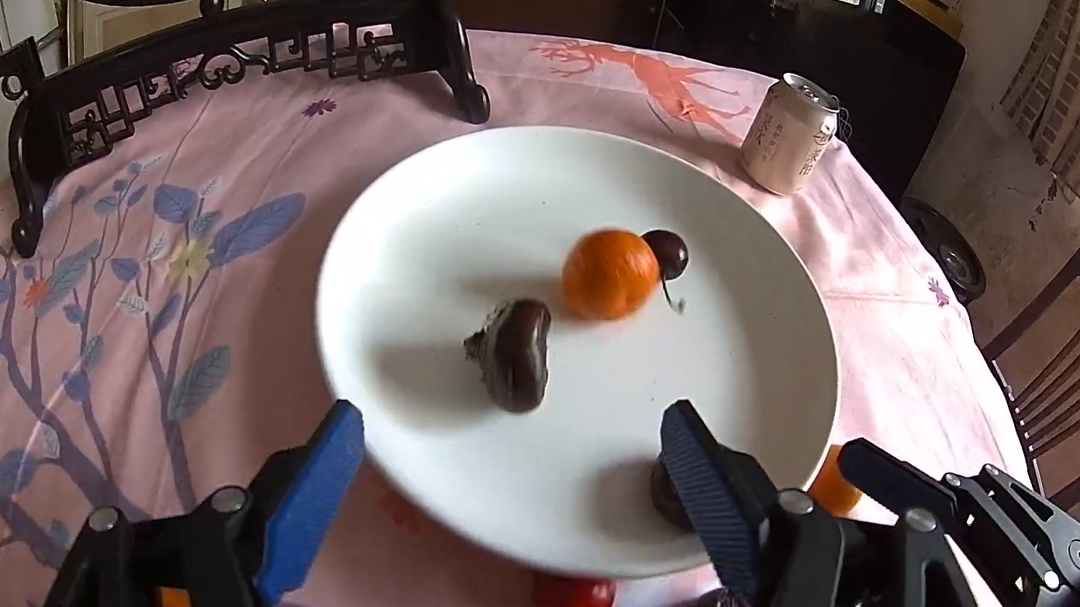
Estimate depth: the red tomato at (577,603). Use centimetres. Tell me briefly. 13.4 cm, roughly.
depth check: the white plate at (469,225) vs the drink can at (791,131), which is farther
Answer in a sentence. I'd go with the drink can.
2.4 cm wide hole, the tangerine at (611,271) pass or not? no
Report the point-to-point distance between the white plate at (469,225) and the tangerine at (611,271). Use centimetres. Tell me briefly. Best guess: 9.3 cm.
